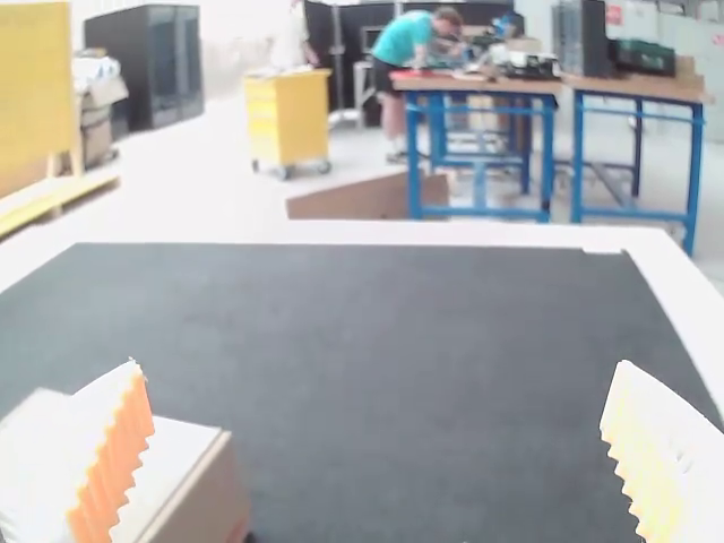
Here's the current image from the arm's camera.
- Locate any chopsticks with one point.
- Chopsticks not found
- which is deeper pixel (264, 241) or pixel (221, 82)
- Pixel (221, 82)
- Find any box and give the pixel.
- (187, 481)
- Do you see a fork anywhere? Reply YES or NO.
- NO
